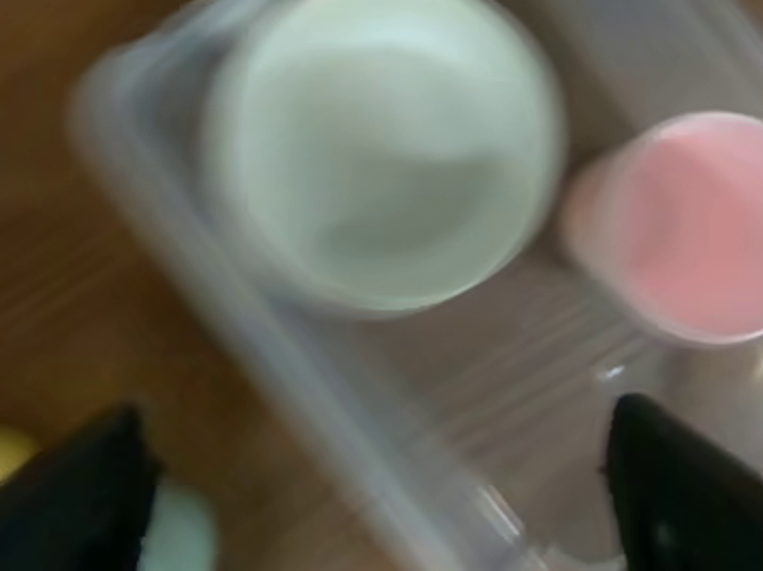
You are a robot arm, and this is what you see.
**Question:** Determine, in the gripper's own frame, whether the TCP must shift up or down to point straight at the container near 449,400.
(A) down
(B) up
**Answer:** (A) down

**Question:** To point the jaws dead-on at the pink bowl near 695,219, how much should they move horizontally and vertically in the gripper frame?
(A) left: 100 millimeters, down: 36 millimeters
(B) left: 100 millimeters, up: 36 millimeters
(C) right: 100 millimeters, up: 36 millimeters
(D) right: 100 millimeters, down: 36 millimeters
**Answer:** (D) right: 100 millimeters, down: 36 millimeters

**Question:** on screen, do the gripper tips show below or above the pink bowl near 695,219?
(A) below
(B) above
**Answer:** (A) below

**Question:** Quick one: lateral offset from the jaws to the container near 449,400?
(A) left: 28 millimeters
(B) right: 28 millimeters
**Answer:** (B) right: 28 millimeters

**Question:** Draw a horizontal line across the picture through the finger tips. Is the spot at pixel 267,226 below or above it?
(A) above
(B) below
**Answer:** (A) above

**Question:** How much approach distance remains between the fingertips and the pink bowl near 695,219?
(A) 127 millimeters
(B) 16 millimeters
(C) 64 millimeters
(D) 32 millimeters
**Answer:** (A) 127 millimeters

